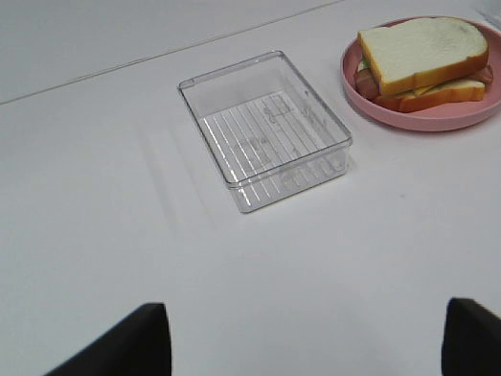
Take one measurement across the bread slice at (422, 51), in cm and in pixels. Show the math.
Real span ≈ 13.4 cm
Edge pixels: (370, 64), (484, 37)
Span in the image = √((484 - 370)² + (64 - 37)²) = 117 px
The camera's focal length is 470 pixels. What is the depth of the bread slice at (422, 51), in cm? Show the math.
Distance = focal length · real span / span in the image = 470 · 13.4 / 117 = 53.8 cm
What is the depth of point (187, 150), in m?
0.545
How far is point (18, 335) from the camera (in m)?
0.407
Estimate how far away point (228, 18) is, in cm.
73.5
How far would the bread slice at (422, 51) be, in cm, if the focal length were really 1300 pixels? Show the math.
Distance = focal length · real span / span in the image = 1300 · 13.4 / 117 = 148.9 cm
